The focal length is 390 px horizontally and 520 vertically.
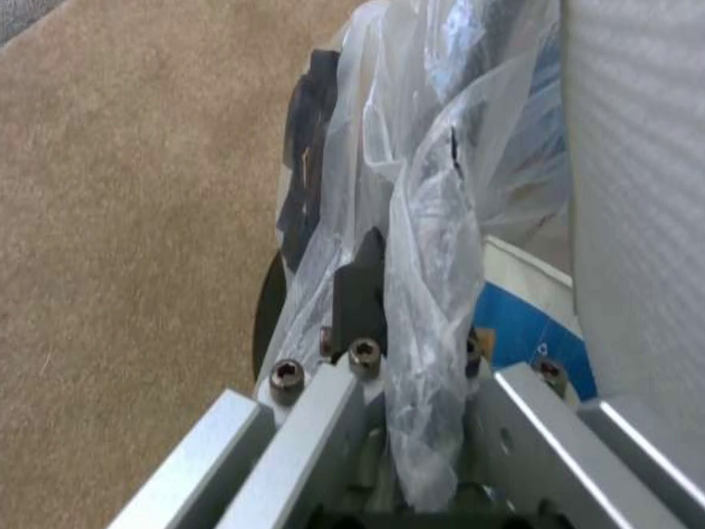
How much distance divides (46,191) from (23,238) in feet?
0.156

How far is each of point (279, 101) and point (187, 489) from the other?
557 millimetres

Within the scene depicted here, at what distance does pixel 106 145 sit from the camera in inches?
18.22

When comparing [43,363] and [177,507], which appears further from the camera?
[43,363]

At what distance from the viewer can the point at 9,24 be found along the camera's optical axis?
0.495 metres

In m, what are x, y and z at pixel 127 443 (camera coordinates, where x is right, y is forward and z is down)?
(-0.201, 0.348, 0.120)

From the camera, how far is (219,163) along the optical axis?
500 millimetres

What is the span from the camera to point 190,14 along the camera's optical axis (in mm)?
597

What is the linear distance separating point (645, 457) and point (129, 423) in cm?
39.1

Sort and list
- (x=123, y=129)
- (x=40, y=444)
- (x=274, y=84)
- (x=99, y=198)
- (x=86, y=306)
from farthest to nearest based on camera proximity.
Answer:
(x=274, y=84) → (x=123, y=129) → (x=99, y=198) → (x=86, y=306) → (x=40, y=444)

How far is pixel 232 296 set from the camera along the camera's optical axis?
43.4cm

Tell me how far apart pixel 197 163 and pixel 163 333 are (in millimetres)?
176

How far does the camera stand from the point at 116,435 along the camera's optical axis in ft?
1.142

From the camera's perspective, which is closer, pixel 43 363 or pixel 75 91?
pixel 43 363

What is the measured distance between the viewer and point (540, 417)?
7.6cm

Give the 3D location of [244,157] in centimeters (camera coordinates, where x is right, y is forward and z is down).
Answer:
(-14.1, 51.7, -10.5)

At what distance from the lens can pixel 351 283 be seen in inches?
4.93

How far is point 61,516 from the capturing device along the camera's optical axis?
0.315 meters

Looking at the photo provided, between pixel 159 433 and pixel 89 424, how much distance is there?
0.193 ft

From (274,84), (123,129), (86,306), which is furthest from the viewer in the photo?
(274,84)

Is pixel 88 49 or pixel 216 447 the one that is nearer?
pixel 216 447

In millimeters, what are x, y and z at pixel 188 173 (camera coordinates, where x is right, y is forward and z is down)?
(-202, 481, -84)

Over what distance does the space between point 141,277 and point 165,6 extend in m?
0.355
